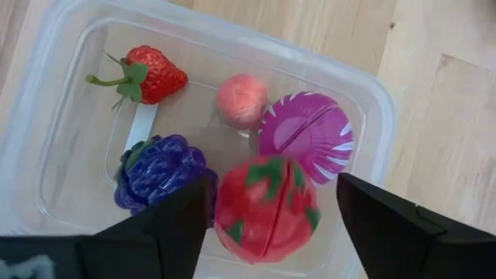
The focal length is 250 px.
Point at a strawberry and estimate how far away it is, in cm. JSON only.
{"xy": [153, 78], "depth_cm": 13.4}
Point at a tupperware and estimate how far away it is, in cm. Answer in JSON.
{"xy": [67, 136], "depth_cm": 15.5}
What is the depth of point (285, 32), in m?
0.174
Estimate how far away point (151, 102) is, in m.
0.143
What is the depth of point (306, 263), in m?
0.176
